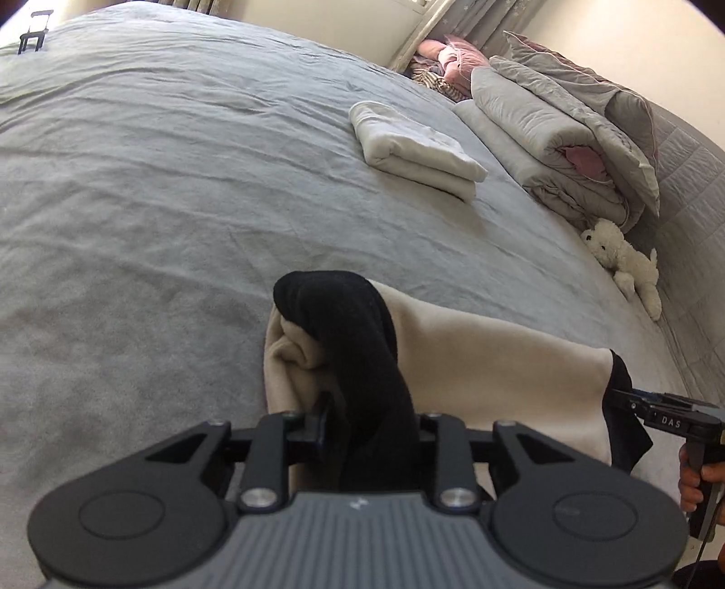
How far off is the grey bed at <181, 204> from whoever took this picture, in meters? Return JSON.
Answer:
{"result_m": 0.211}
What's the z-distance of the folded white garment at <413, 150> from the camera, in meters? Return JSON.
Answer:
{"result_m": 0.386}
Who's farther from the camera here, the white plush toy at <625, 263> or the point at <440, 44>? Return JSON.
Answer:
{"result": "point at <440, 44>"}
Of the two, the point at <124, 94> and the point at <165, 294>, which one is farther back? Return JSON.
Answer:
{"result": "point at <124, 94>"}
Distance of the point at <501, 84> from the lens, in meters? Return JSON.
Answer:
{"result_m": 0.835}
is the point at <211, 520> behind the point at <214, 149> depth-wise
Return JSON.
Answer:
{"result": false}
